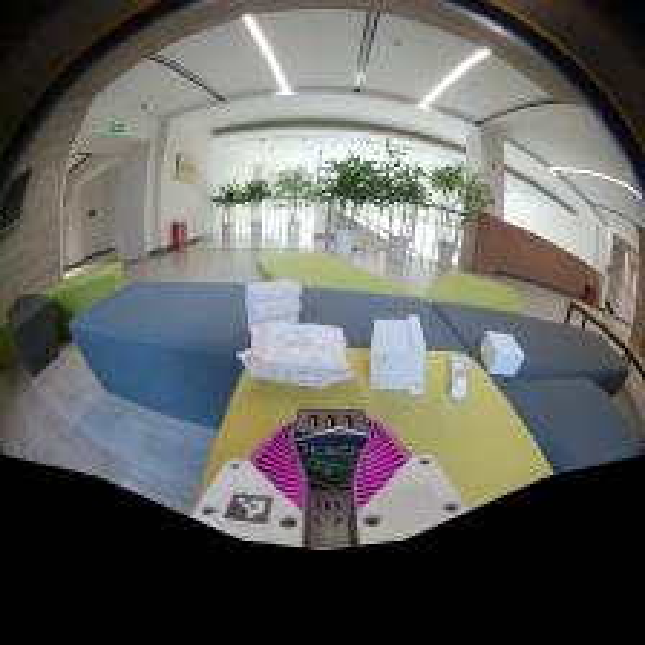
**The surface at (421,185) and the surface at (119,269): distance? Tell me briefly.**
4.22 metres

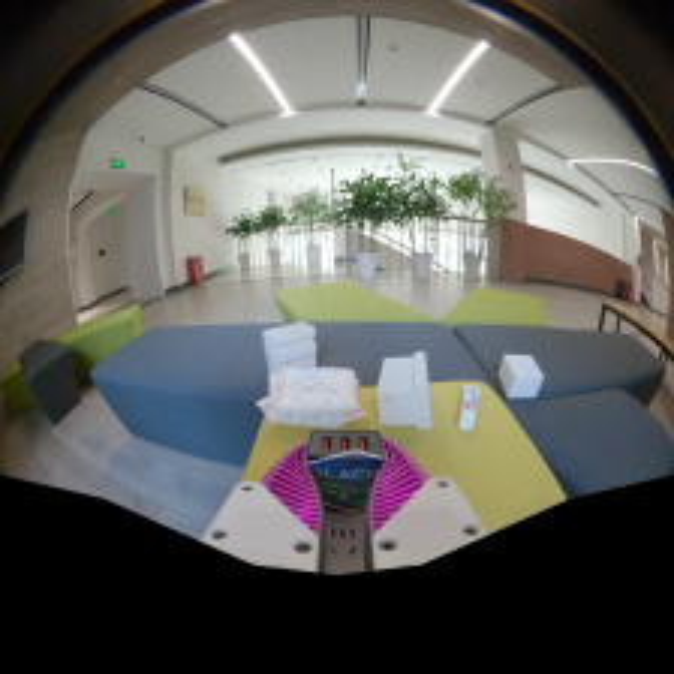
**The surface at (263,197) and the surface at (323,206): distance? Tell me briefly.**
3.40 metres

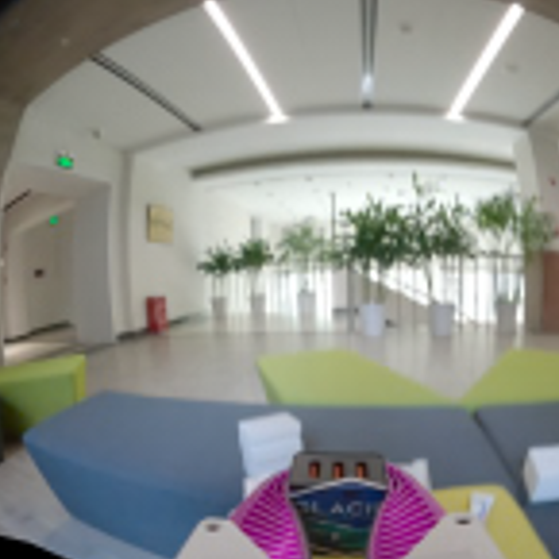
**The surface at (518,240) and the surface at (159,121): distance? Tell me briefly.**
5.38 metres

